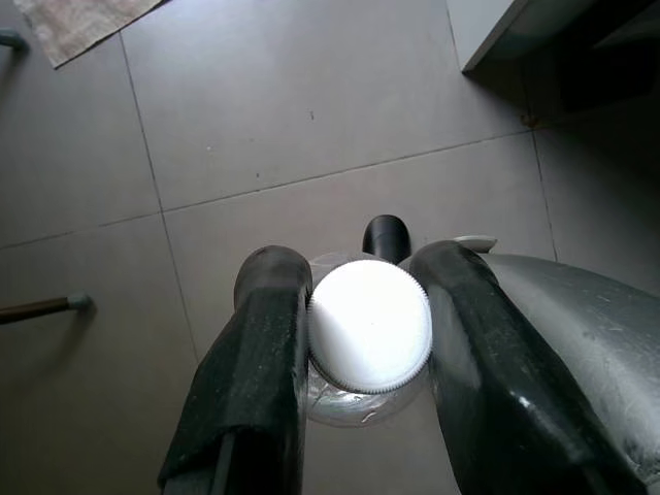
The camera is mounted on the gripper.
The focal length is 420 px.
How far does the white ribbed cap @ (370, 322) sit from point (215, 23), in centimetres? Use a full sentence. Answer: The direct distance between point (215, 23) and the white ribbed cap @ (370, 322) works out to 68.2 cm.
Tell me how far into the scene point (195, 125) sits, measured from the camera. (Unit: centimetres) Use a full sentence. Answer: The camera sees point (195, 125) at a depth of 65.6 cm.
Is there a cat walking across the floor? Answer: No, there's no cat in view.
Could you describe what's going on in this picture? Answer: Looking down, black gripper fingers are holding a clear container with a round, pale lid above a grey tiled floor. A shiny silver-grey object sits on the right, and part of a beige mat or cloth shows at the top left. A white piece of what may be furniture is at the upper right, and a thin brown leg or rod pokes in from the left.
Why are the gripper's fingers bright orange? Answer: They aren't orange; they're black.
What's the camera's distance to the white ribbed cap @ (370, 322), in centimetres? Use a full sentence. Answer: Seen from the camera, the white ribbed cap @ (370, 322) lies at a depth of 8.5 cm.
